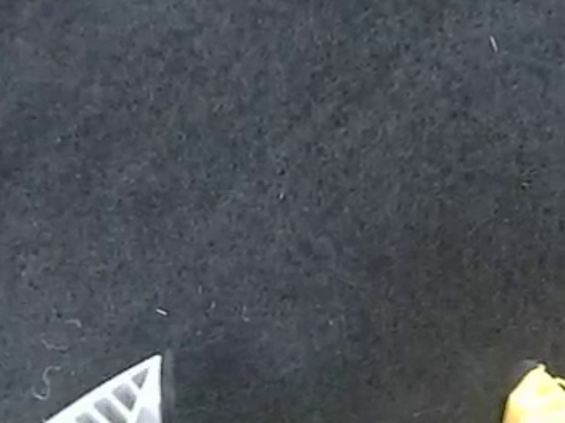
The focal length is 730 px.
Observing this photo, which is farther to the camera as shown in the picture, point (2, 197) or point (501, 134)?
point (501, 134)

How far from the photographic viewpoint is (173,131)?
0.489ft

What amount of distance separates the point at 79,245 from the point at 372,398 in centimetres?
7.0

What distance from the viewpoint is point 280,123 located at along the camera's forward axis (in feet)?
0.512

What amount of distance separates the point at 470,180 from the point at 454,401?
0.160 ft

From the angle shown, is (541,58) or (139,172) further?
(541,58)

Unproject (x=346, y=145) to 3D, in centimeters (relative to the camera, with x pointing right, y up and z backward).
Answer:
(1.4, 1.4, -16.0)

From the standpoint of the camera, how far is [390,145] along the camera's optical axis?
0.535ft

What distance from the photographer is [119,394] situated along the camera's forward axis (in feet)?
0.372

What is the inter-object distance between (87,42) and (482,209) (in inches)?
3.63

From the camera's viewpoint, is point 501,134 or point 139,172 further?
point 501,134

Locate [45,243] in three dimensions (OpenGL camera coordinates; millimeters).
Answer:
(-46, -6, -140)

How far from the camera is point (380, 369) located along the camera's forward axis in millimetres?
159

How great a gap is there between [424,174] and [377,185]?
0.011 meters

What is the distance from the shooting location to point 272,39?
15.7 cm

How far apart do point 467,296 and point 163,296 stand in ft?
0.223

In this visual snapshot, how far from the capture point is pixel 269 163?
0.155m

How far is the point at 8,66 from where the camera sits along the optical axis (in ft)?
0.460

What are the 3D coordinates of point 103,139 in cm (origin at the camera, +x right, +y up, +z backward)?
(-3.6, 1.5, -14.5)

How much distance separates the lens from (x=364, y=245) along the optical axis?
0.524ft

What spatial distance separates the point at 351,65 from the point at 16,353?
9.2 centimetres
